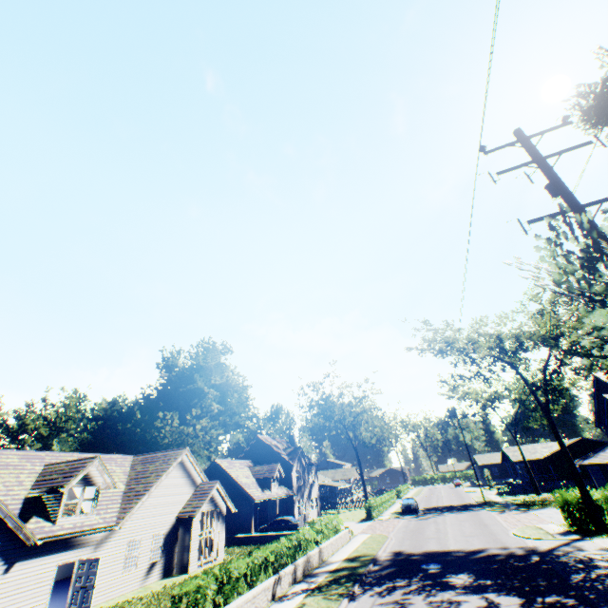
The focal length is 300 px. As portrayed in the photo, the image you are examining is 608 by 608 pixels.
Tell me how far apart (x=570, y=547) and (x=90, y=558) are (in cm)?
2594

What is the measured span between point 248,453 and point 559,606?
131 feet

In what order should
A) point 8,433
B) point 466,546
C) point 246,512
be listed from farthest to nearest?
point 8,433 > point 246,512 > point 466,546

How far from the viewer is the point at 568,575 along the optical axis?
1319cm

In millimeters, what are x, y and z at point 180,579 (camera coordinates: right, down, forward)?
(-7812, 17390, 19156)

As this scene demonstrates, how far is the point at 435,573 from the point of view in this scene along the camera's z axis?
15328mm

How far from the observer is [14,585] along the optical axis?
1334 centimetres

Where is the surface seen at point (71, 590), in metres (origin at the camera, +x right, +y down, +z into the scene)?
(-11.66, 14.38, 15.27)

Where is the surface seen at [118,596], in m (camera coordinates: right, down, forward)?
(-10.45, 16.44, 17.11)

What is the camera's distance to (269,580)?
1399 centimetres

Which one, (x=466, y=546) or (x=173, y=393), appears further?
(x=173, y=393)

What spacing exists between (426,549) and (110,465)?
23.1m

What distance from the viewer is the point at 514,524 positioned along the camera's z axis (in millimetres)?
24578

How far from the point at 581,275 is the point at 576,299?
650mm

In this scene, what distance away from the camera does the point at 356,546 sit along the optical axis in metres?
22.6

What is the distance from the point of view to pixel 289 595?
14188 millimetres

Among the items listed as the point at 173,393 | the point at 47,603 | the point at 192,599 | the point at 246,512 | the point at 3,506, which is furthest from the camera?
the point at 173,393

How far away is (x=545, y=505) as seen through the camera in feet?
107

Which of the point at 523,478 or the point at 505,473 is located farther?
the point at 505,473

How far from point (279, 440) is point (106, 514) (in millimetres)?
34780

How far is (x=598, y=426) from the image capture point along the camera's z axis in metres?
32.4

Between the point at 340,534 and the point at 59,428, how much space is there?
63581 mm

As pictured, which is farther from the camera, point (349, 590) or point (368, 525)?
point (368, 525)
